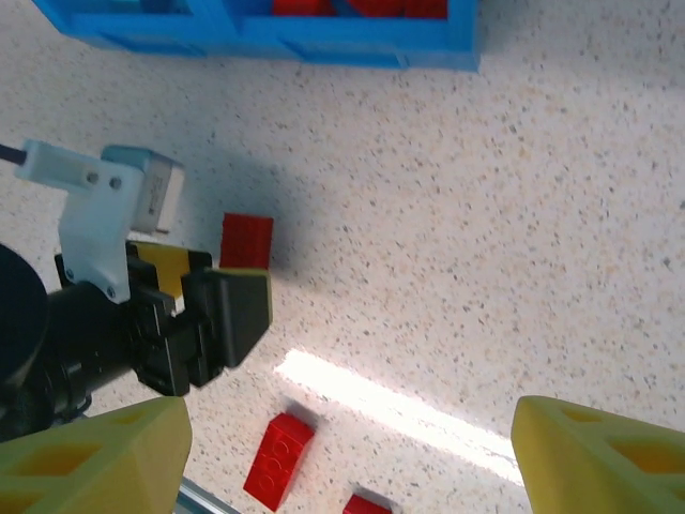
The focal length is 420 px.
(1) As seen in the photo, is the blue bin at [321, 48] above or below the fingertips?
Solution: above
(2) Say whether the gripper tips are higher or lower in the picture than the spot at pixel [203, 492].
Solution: higher
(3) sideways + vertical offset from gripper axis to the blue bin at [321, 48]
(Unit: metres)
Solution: left by 0.016 metres, up by 0.076 metres
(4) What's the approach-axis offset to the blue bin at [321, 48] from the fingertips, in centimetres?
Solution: 21.2 centimetres
